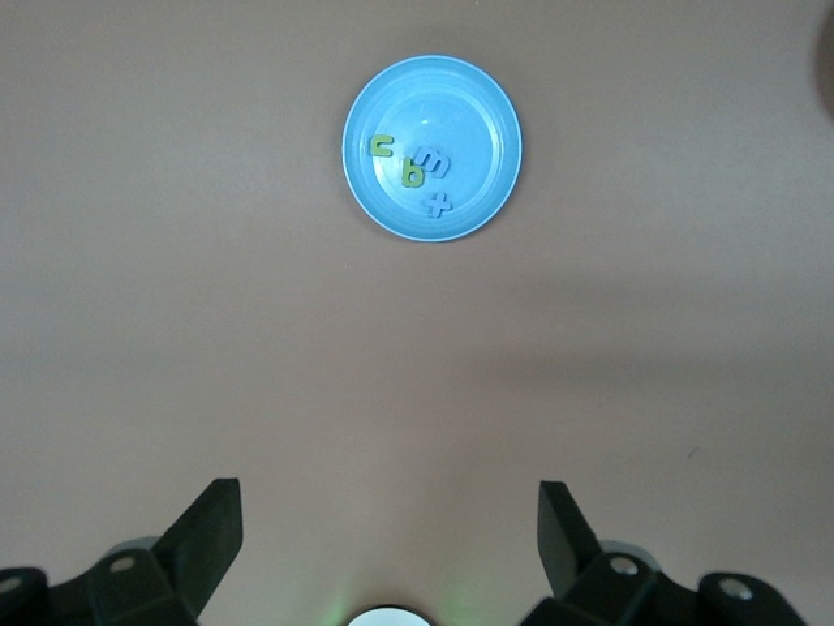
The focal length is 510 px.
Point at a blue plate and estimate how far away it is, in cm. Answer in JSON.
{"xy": [433, 131], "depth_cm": 57.4}
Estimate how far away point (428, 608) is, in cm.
70.2
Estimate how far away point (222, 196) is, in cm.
60.1
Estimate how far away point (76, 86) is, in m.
0.582
